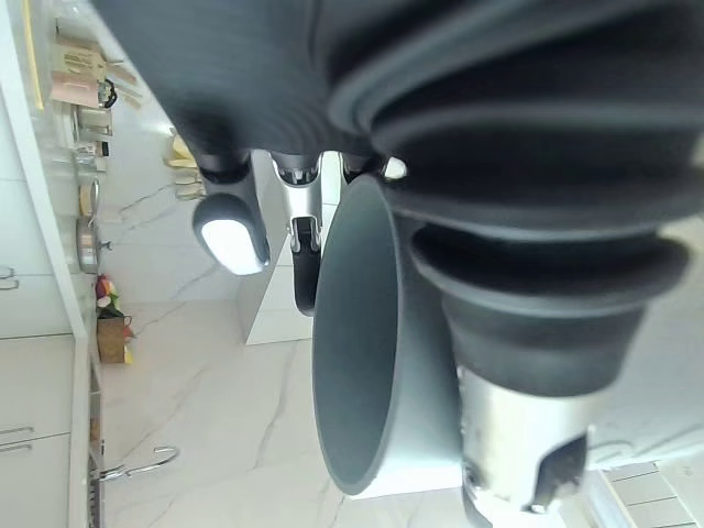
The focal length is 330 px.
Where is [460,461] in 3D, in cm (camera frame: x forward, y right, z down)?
(8.7, 2.5, 4.9)

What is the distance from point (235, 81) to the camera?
0.218 ft

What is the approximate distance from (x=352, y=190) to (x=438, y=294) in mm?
62

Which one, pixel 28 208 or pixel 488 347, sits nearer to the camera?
pixel 488 347

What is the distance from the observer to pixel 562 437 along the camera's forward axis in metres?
0.062

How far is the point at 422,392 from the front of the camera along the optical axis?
79mm

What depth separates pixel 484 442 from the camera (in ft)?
0.233

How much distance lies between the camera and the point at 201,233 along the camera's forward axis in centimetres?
11.1

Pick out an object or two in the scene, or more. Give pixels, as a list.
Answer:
- pale grey round cup (352, 352)

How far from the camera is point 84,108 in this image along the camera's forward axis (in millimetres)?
1031

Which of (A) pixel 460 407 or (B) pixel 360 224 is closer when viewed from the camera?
(A) pixel 460 407

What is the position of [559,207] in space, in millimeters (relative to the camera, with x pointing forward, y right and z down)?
(48, 28, -9)

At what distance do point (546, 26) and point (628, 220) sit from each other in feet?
0.100

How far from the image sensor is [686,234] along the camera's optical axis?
0.203 ft

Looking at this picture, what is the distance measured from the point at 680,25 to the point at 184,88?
84 millimetres

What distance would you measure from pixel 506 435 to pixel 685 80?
0.217 feet

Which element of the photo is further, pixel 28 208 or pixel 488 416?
pixel 28 208

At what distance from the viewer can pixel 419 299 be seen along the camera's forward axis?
7.4cm
